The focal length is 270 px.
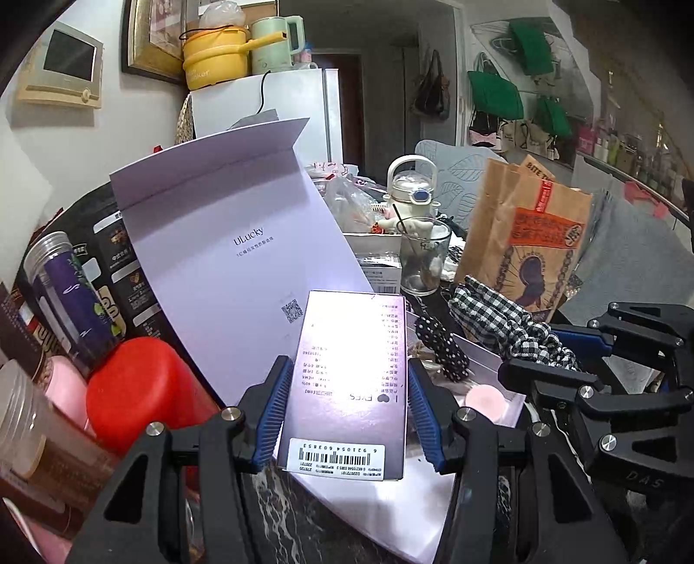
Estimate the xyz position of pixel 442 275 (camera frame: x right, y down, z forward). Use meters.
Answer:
(0.174, -0.032, 0.459)

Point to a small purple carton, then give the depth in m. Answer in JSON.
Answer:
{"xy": [351, 382], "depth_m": 0.107}

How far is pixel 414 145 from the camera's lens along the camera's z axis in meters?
2.547

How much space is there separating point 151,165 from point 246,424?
22.2 centimetres

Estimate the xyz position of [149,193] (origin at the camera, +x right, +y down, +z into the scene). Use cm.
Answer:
(-19.0, -9.7, 19.3)

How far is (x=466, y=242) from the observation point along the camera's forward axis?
0.326m

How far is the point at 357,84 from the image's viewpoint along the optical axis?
283.5 centimetres

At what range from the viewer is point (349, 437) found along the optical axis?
9.3 cm

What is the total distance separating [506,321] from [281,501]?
0.250 m

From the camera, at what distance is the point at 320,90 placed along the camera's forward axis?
708 millimetres

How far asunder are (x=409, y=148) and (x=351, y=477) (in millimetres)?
3155

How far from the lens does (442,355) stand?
249mm

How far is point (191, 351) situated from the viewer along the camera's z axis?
20.6 centimetres

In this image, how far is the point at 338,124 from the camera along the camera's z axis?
2.646 ft

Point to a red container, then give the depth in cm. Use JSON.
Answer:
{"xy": [134, 390], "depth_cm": 12.8}

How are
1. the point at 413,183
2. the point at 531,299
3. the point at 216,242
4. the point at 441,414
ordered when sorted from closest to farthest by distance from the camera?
1. the point at 441,414
2. the point at 216,242
3. the point at 531,299
4. the point at 413,183

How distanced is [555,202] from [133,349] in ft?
1.403

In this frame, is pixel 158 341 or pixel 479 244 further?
pixel 479 244

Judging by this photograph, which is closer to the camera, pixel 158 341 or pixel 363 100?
pixel 158 341
